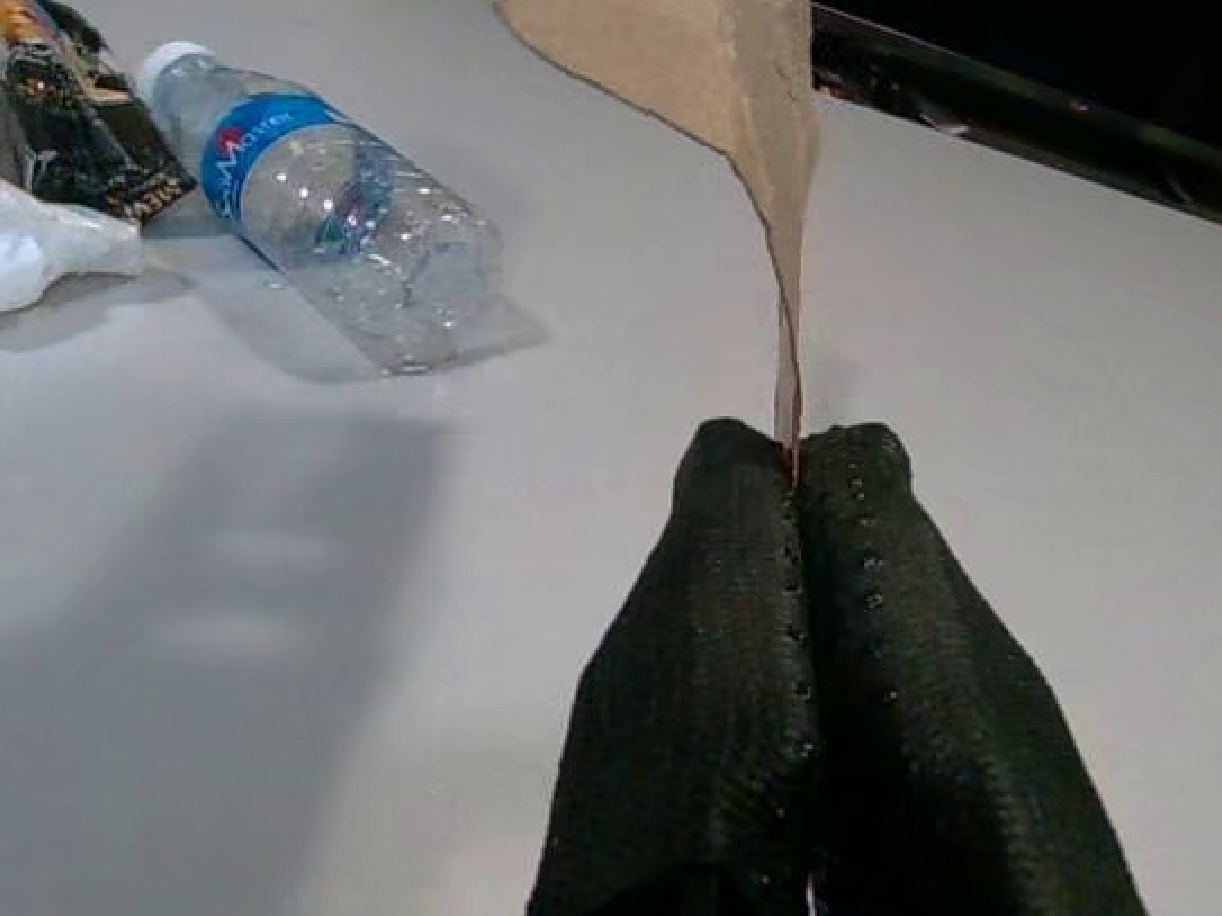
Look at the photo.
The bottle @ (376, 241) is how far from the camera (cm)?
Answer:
The camera is separated from the bottle @ (376, 241) by 25.8 centimetres.
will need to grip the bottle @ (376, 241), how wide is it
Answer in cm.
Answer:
The width across the bottle @ (376, 241) works out to 5.0 centimetres.
